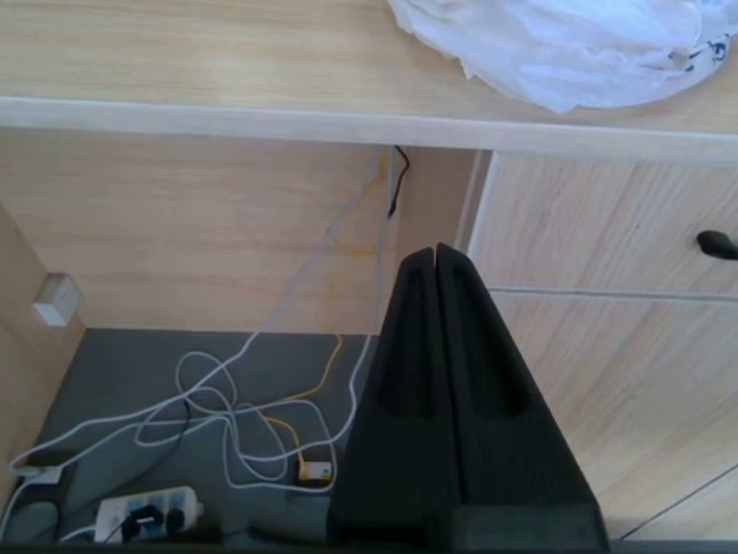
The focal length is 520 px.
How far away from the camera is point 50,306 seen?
3.635 ft

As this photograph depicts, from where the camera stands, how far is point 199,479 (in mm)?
1095

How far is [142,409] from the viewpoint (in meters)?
1.175

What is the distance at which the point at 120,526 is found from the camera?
1007mm

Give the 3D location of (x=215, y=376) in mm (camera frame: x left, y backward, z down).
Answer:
(350, -1231, 231)

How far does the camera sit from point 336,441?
3.764 feet

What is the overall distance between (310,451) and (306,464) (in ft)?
0.095

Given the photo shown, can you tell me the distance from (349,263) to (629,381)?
0.677 metres

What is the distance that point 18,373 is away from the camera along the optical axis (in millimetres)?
1073

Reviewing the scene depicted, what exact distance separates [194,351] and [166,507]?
35.6 centimetres

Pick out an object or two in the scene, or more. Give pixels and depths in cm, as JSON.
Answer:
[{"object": "drawers", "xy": [654, 228], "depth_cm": 33.9}]

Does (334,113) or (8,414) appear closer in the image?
(334,113)

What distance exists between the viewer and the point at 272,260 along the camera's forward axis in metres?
1.104

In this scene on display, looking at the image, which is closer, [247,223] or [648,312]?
[648,312]

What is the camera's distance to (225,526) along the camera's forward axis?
1043 millimetres

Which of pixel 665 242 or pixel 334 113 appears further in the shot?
pixel 665 242

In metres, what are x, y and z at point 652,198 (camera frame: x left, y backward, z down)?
(-0.180, -0.319, -0.050)

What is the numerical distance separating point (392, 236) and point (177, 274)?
18.77 inches
